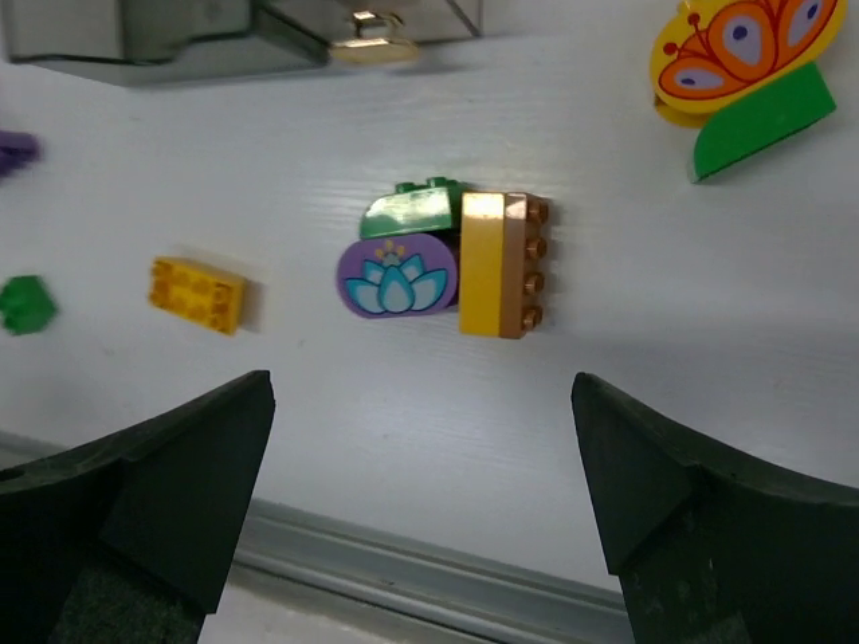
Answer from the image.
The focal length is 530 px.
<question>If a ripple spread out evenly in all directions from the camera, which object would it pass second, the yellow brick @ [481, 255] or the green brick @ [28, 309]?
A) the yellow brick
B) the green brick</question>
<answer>B</answer>
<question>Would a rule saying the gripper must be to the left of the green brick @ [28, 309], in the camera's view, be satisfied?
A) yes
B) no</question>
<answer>B</answer>
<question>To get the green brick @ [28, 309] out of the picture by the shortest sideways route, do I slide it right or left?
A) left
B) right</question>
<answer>A</answer>
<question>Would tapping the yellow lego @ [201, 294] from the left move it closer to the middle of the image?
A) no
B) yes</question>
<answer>B</answer>
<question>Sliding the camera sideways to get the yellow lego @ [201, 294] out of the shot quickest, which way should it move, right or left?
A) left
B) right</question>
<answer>B</answer>
